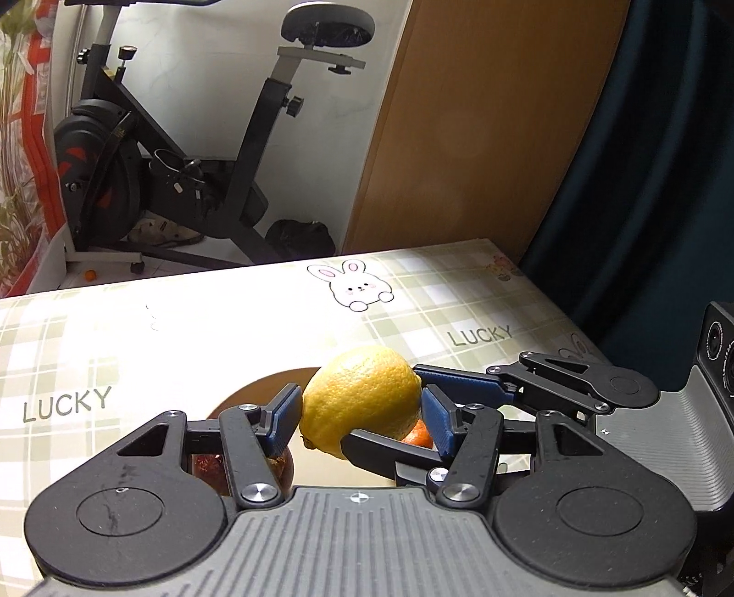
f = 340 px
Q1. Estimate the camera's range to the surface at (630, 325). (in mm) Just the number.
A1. 384

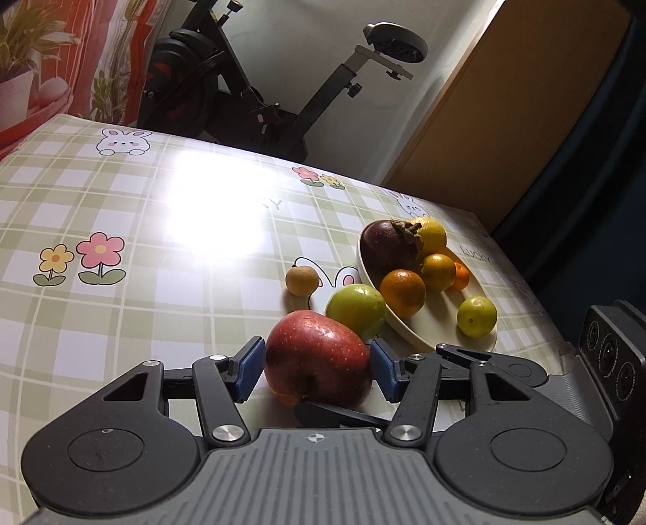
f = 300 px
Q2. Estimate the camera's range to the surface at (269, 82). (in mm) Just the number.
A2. 1098

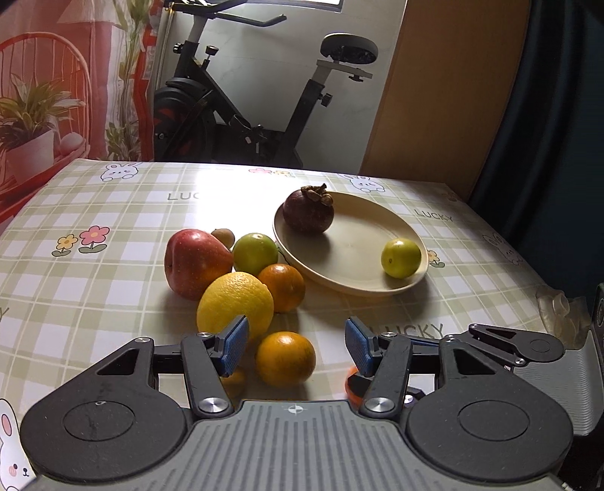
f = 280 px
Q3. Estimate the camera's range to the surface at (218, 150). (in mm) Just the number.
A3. 1161

